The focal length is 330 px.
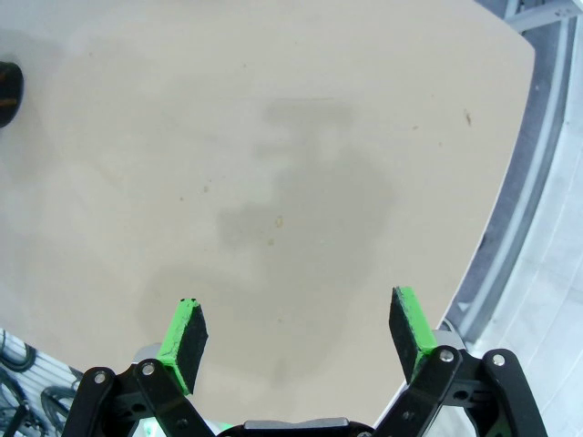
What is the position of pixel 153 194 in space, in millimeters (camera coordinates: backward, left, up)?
(-308, 138, 30)

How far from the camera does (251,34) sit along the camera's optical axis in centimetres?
27.9

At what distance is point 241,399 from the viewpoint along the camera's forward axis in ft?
1.24

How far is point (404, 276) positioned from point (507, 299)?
1131mm

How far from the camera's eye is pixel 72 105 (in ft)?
0.91

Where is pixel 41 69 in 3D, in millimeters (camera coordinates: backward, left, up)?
(-260, 278, 172)

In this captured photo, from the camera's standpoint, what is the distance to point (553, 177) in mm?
1072

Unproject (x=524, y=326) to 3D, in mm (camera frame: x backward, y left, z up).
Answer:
(-1000, -887, -388)

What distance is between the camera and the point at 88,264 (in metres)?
0.32

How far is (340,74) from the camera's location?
29.5 centimetres

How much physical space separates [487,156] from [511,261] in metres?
1.16

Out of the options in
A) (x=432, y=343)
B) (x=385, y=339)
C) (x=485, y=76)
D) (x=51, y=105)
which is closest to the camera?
(x=432, y=343)

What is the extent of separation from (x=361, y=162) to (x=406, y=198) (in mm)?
64

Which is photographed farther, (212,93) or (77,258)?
(77,258)

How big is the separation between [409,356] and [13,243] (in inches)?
17.12

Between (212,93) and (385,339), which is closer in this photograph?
(212,93)

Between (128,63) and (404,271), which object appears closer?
(128,63)

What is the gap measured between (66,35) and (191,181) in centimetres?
22.8

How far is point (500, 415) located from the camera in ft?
0.22

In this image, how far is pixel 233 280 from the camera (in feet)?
1.11

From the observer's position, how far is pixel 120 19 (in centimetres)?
26.0

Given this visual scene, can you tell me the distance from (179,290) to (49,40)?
0.32 metres

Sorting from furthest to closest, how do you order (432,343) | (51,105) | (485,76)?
(485,76) → (51,105) → (432,343)
